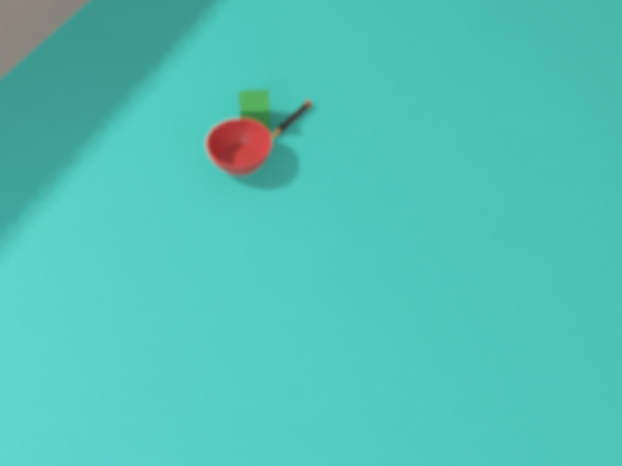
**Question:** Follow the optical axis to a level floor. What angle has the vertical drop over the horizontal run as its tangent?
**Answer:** 56°

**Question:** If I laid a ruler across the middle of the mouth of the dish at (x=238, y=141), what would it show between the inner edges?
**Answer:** 75 millimetres

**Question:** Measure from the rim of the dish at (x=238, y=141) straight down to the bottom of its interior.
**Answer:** 31 millimetres

